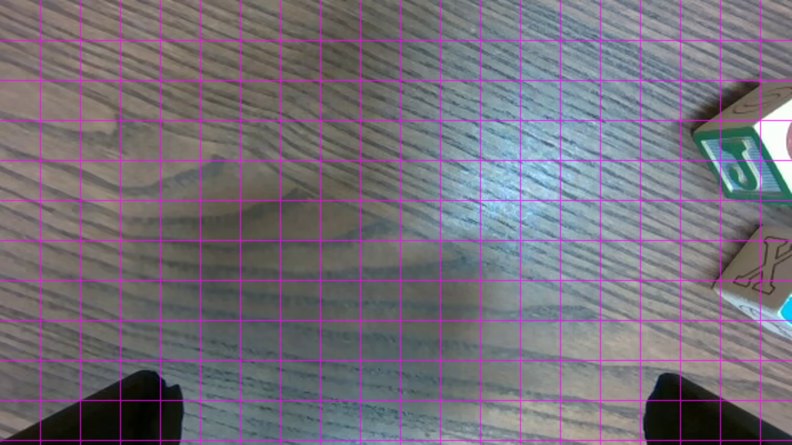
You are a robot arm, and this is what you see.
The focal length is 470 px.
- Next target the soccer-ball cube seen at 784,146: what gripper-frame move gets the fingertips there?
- 11.7 cm right, 3.5 cm up and 6.5 cm forward to reach the soccer-ball cube seen at 784,146.
